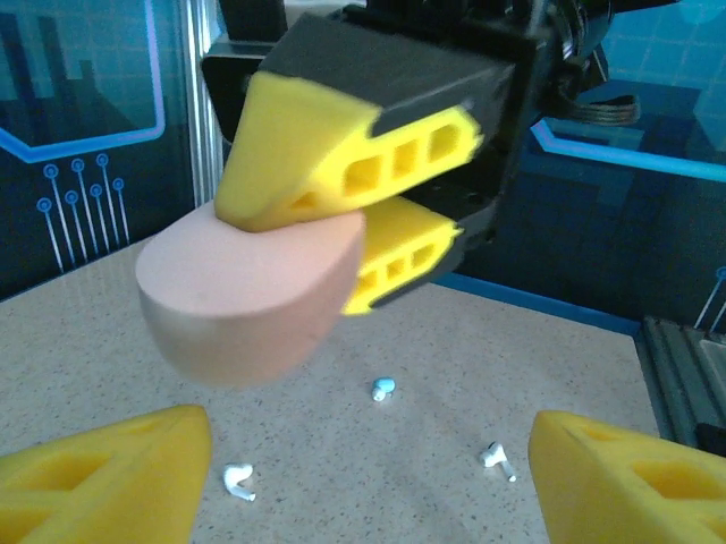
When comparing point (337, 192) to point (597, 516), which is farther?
point (337, 192)

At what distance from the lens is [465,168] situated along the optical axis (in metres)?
0.149

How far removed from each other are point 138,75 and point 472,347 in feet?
1.929

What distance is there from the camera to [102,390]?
1.310 feet

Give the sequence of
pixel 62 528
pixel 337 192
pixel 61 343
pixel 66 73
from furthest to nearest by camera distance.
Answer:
pixel 66 73 → pixel 61 343 → pixel 337 192 → pixel 62 528

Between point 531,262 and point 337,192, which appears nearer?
point 337,192

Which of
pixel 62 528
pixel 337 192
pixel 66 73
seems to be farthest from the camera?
pixel 66 73

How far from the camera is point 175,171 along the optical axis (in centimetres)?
73.5

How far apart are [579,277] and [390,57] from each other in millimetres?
604

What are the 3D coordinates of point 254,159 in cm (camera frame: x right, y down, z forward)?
(-2.4, -2.5, 9.8)

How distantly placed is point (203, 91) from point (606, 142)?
59.8 cm

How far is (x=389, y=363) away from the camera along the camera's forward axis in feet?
1.546

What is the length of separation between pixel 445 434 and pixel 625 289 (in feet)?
1.248

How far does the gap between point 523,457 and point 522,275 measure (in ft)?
1.093

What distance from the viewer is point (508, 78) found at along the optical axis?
113 mm

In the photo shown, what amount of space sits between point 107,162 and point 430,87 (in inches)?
25.47

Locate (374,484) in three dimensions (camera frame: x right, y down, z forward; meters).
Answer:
(0.009, 0.165, 0.340)

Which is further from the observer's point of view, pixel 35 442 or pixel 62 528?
pixel 35 442

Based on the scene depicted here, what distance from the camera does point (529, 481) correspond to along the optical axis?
1.165 ft

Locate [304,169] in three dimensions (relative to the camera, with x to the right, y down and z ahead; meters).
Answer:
(-0.012, -0.021, 0.092)

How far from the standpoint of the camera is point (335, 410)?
1.328 feet

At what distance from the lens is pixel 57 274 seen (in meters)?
0.587

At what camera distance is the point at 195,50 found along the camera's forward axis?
0.678m
